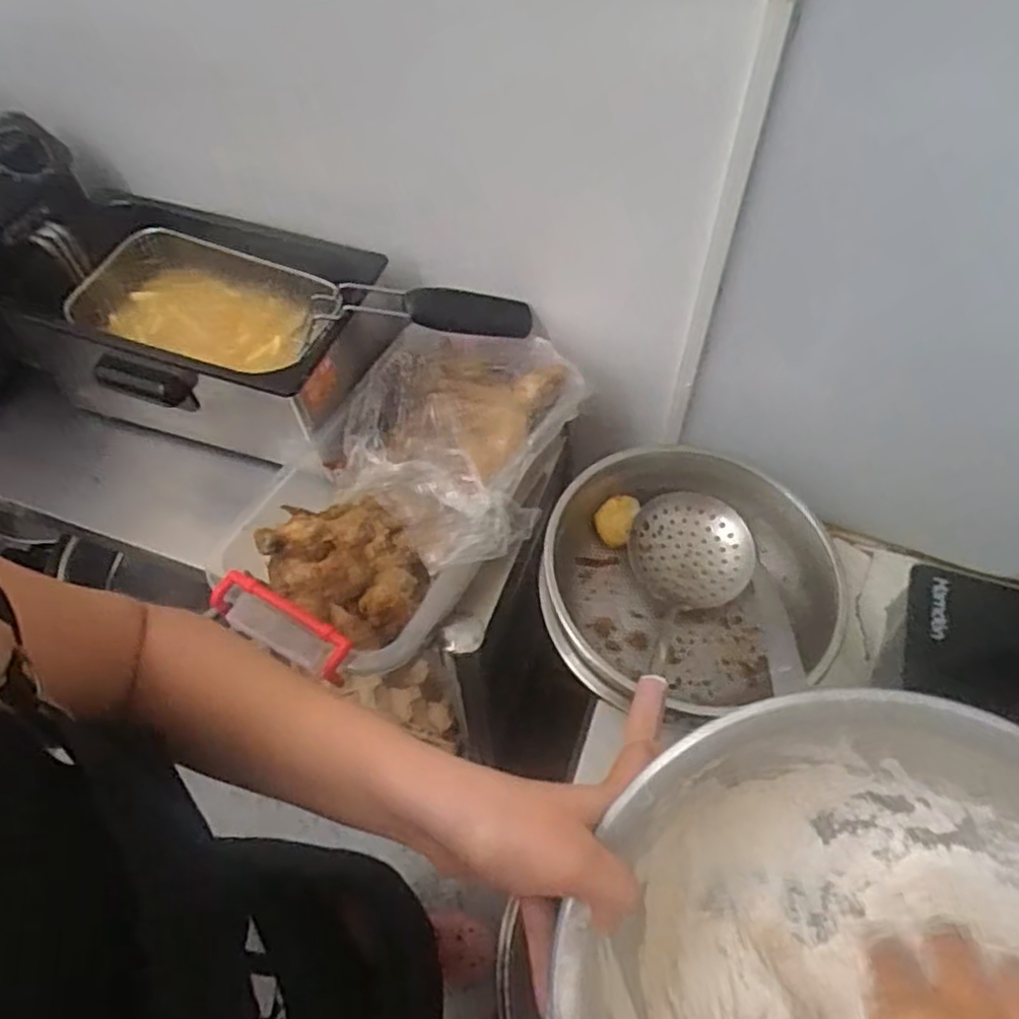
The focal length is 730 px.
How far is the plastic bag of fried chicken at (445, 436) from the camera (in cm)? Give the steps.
Edge pixels: (533, 335), (432, 575)
Physical size ≈ 22.8 cm
Apparent size = √((533 - 432)² + (575 - 335)²) = 260 px
Distance = focal length × physical size / apparent size = 730 × 22.8 / 260 = 64.0 cm
